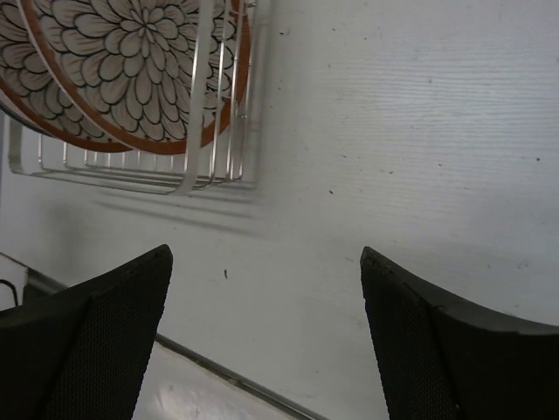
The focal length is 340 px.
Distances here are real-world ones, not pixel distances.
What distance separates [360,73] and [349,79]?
0.033ft

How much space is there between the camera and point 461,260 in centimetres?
26.2

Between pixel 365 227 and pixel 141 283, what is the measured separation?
221 mm

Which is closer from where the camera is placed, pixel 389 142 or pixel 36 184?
pixel 389 142

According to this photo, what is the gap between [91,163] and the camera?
0.514 metres

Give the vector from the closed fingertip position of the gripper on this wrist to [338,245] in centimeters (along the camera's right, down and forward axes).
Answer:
(6.0, 1.1, 16.4)

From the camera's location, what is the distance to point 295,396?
340mm

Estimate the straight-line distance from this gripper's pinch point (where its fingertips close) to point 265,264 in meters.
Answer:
0.207

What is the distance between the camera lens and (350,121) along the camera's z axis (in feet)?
1.000

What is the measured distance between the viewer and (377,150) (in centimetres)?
29.3

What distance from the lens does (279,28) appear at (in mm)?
341

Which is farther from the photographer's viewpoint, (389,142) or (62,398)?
(389,142)

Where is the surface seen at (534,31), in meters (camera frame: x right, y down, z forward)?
(0.177, -0.127, 0.236)

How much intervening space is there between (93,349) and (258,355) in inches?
11.73

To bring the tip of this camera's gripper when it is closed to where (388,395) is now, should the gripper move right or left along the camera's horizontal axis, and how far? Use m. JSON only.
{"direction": "right", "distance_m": 0.042}

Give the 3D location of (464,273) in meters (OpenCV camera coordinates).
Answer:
(0.142, 0.045, 0.261)

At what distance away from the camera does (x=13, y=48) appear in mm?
269

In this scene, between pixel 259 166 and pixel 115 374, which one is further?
pixel 259 166

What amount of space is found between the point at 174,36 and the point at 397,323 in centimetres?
30.2

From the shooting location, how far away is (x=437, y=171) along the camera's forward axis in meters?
0.269

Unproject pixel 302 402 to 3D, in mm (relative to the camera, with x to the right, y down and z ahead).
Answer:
(23, 185, 336)

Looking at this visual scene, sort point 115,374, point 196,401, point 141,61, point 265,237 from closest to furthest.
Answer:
point 115,374, point 141,61, point 265,237, point 196,401

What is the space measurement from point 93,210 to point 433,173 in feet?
1.541

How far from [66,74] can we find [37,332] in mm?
208

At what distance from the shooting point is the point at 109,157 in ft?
1.595

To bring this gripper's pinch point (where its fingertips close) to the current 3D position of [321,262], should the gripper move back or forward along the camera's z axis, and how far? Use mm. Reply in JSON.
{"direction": "forward", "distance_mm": 173}

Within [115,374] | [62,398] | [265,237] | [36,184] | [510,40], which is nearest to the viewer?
[62,398]
